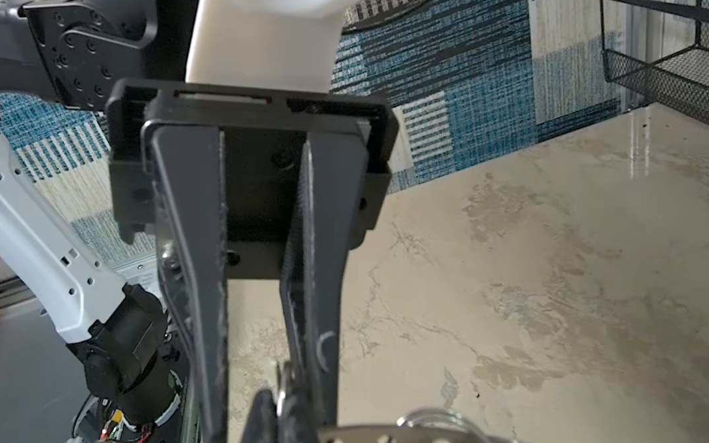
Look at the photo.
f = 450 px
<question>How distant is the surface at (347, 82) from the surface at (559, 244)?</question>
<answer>35.1 cm.</answer>
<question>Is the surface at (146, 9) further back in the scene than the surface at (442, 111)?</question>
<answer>Nope.</answer>
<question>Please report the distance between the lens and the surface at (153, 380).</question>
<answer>47.3 cm.</answer>
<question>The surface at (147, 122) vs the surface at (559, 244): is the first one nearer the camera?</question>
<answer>Yep.</answer>
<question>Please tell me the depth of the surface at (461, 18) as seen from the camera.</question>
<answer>67.6 cm.</answer>
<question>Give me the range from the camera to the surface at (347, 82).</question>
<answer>69.0 cm.</answer>
